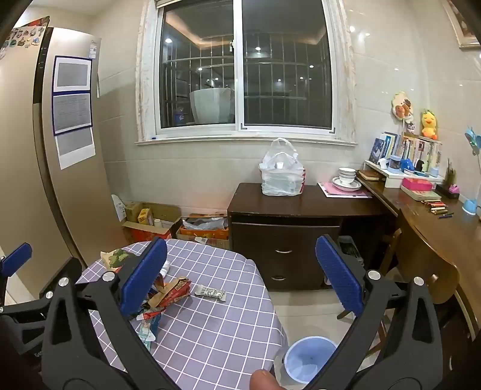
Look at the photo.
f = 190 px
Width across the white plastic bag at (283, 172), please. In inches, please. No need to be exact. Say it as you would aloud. Ten inches
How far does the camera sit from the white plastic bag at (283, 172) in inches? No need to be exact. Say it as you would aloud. Thirty-nine inches
